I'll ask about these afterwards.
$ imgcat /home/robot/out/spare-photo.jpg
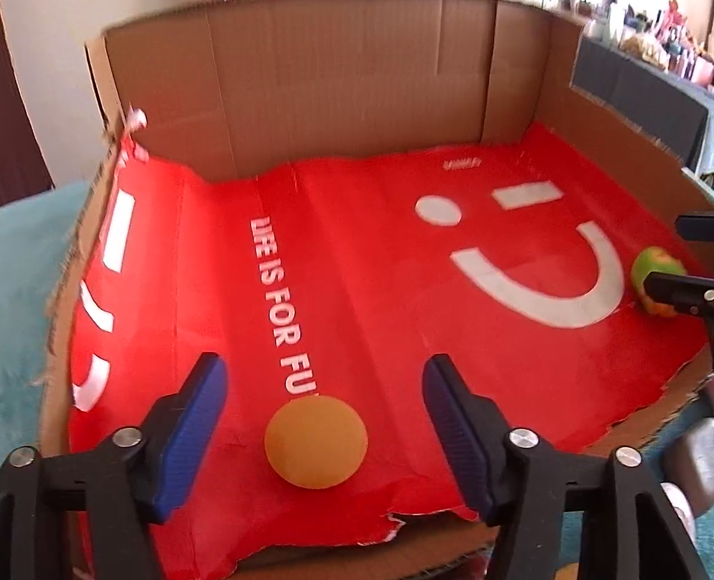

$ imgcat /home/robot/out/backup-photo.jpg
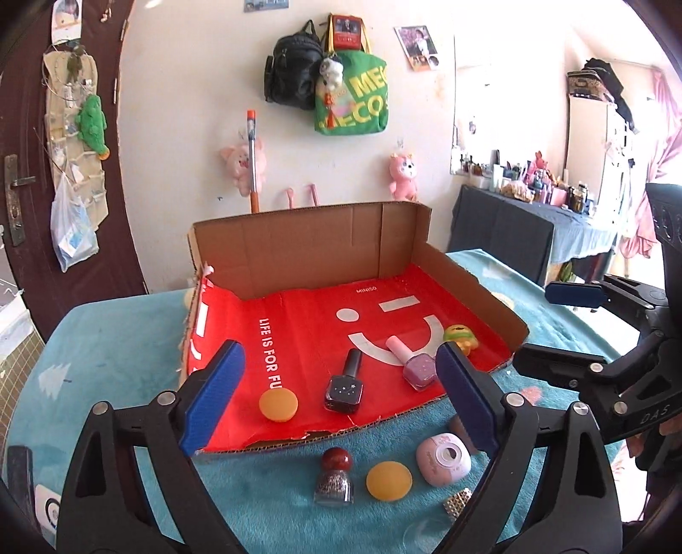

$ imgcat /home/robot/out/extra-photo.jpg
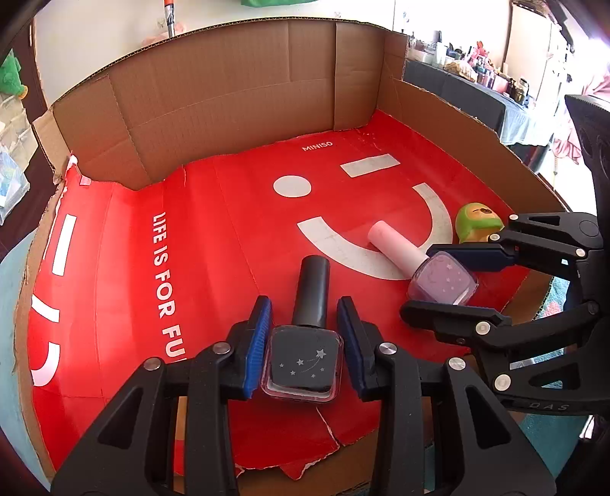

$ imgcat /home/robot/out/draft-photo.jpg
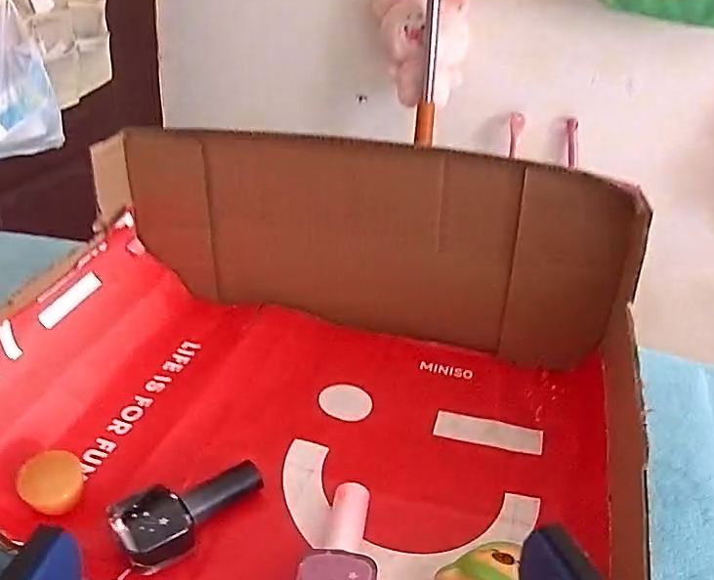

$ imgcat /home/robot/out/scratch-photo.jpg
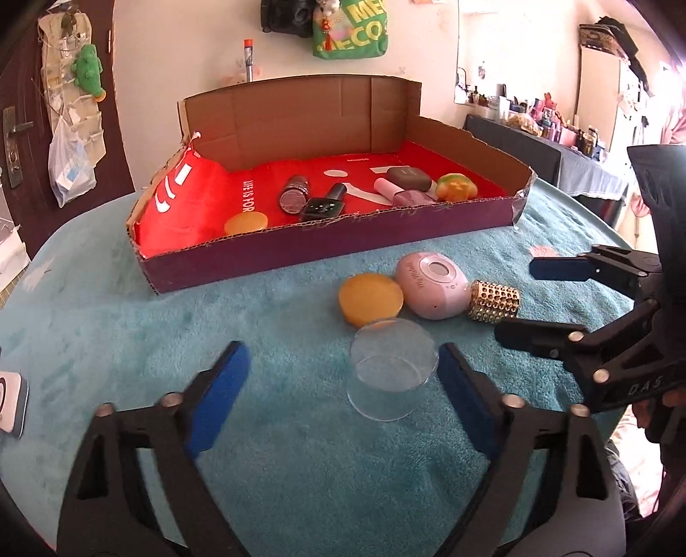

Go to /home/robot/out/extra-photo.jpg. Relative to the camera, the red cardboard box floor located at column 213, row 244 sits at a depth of 15.3 centimeters.
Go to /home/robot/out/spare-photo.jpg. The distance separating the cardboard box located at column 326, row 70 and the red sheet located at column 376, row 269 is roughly 14.2 centimeters.
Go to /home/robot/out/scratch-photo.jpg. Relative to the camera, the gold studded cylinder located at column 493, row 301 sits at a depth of 13.9 centimeters.
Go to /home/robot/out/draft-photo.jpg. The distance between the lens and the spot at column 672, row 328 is 119.8 centimeters.
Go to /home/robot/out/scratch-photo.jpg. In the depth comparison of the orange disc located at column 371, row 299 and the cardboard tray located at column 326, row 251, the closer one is the orange disc.
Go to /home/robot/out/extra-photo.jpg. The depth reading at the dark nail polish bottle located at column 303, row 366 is 8.8 centimeters.
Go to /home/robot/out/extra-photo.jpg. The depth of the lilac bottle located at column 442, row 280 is 11.5 centimeters.
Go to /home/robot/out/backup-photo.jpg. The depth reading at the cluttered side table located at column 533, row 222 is 90.0 centimeters.
